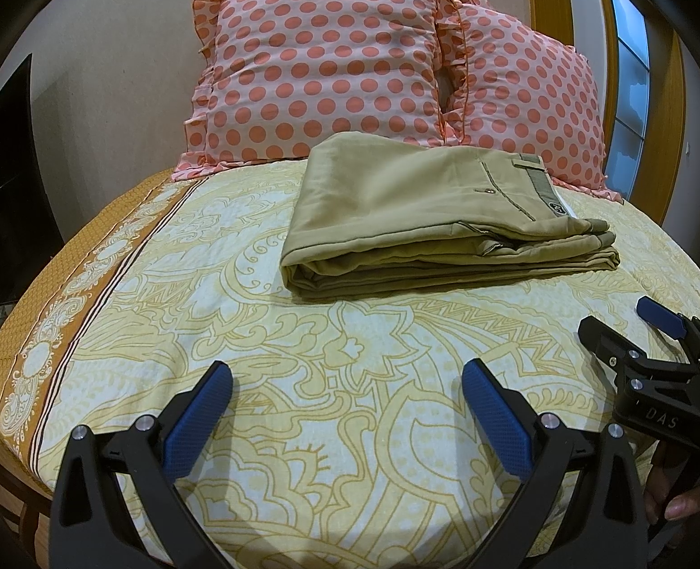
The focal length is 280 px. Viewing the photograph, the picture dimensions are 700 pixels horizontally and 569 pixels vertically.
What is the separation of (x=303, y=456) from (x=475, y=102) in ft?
1.91

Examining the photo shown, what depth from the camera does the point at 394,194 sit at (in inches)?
8.78

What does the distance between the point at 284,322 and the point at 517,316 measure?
0.438ft

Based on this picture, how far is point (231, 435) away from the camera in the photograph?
0.09 m

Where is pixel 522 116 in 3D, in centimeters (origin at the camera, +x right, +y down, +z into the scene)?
(31.7, -31.0, 36.1)

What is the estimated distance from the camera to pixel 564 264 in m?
0.17

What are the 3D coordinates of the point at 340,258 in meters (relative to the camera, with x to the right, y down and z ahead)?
(-0.005, -0.014, 0.146)

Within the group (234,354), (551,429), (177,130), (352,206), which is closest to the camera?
(551,429)

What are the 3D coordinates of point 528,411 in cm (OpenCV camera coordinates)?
(5.7, 4.0, 6.7)

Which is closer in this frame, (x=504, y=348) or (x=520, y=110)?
(x=504, y=348)

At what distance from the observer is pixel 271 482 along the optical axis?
0.08 metres

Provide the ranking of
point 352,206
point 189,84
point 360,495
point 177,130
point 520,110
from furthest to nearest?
point 177,130
point 189,84
point 520,110
point 352,206
point 360,495

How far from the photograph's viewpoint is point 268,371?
0.12 m

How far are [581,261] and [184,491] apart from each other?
11.80 inches

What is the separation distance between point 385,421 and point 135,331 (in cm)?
14.7

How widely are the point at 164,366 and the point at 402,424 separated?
116 mm

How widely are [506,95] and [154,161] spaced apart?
77.2cm

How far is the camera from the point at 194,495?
2.68 inches

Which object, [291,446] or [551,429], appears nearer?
[551,429]

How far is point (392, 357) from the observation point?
12.3 cm

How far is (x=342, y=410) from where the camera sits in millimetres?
103

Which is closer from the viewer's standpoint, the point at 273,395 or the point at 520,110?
the point at 273,395

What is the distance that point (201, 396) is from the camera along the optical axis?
0.08 metres
